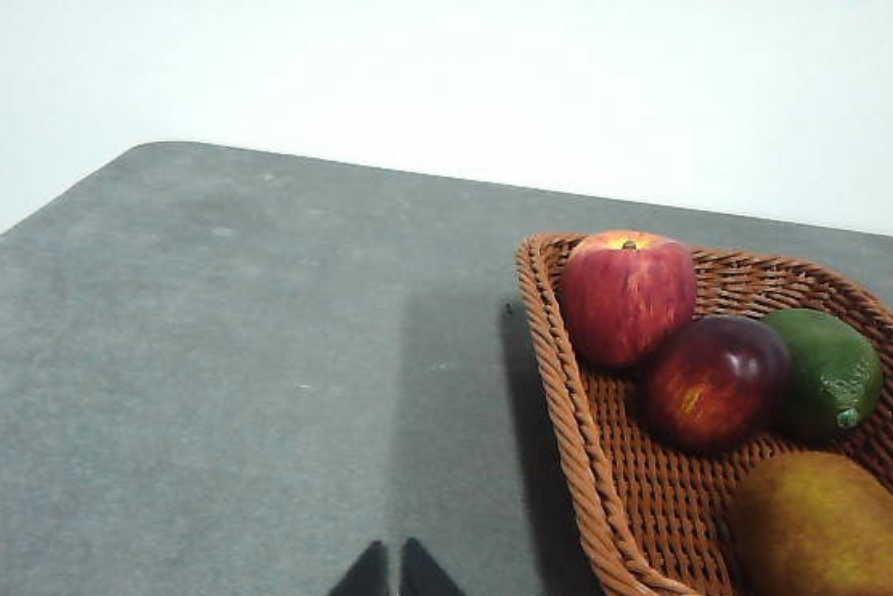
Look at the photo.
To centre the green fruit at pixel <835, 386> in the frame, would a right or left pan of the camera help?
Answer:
right
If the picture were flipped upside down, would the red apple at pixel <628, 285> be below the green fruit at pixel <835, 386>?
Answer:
yes
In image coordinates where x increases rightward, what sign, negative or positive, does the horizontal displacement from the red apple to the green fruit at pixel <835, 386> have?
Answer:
positive
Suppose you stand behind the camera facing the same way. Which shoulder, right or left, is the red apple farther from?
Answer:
left
